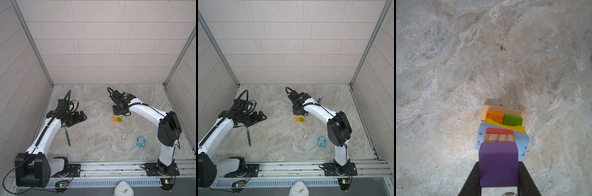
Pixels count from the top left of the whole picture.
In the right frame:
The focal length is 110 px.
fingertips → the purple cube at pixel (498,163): 1.6 centimeters
